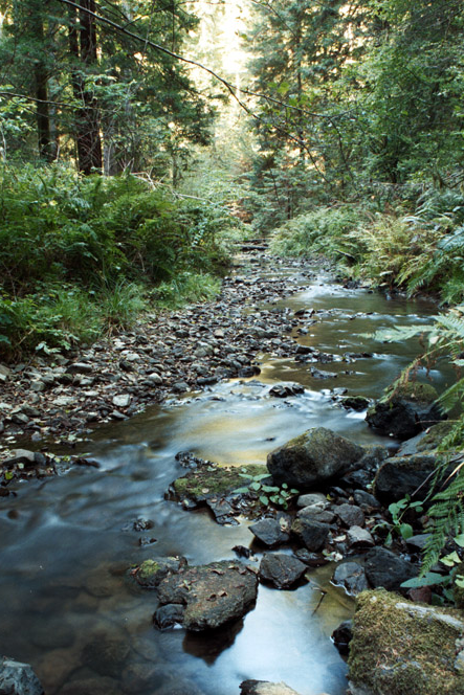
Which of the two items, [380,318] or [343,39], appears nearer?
[380,318]

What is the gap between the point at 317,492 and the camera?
9.64 ft

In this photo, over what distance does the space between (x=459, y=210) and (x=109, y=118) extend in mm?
6814

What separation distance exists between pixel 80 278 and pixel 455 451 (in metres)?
5.71

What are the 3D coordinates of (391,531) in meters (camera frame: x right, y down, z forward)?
(0.85, 0.98, 2.44)

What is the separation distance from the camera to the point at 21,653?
185cm

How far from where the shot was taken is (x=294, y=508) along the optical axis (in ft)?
9.23

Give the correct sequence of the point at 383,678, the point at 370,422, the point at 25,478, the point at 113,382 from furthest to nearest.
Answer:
the point at 113,382 → the point at 370,422 → the point at 25,478 → the point at 383,678

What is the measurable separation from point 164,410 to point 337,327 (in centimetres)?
402

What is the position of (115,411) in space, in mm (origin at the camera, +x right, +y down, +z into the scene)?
(-1077, 596, 4208)

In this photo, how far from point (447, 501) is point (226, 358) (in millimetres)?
3926

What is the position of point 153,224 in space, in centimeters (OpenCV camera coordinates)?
(-140, -220, 806)

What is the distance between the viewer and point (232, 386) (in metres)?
4.92

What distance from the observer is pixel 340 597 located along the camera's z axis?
6.97 ft

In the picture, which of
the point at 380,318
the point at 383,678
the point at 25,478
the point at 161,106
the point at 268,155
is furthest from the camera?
the point at 268,155

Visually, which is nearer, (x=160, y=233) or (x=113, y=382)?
(x=113, y=382)

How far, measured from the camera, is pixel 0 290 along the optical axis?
525cm

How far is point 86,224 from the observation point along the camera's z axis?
635 cm

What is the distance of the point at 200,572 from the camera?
224cm

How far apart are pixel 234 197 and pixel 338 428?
27.6 feet

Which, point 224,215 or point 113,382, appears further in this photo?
point 224,215

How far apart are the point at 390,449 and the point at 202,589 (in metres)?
1.95

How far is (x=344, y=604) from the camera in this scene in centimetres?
209
